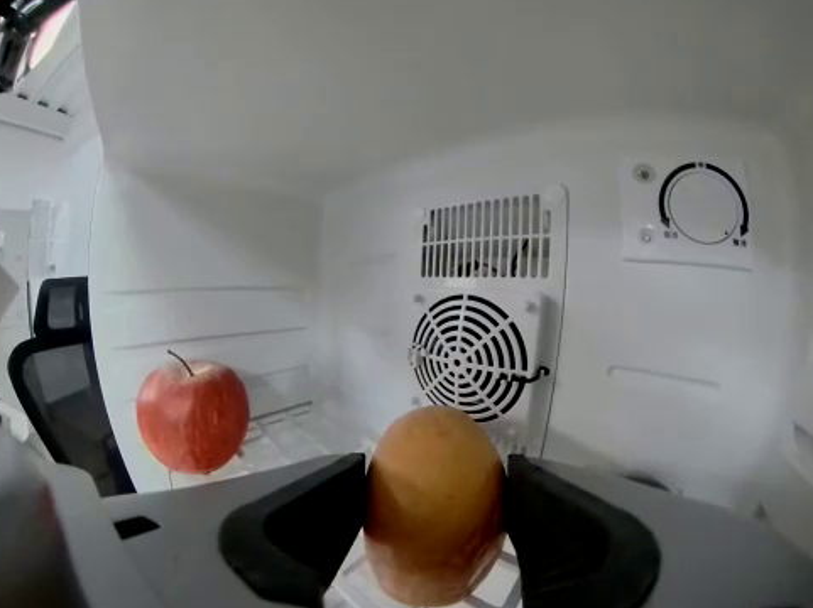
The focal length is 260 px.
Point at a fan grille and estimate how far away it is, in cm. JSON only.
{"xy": [475, 357], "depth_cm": 13.8}
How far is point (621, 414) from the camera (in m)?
0.10
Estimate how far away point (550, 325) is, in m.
0.12
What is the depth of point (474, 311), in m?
0.14
